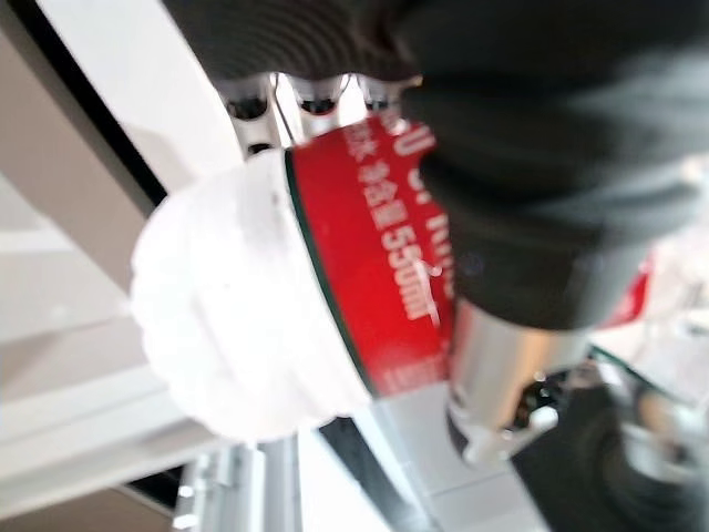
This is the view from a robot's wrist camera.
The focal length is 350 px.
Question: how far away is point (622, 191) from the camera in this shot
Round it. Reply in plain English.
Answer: Maybe 5 cm.

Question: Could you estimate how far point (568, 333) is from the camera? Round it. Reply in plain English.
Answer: Its depth is about 6 cm.

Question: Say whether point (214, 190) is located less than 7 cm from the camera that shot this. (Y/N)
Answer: N

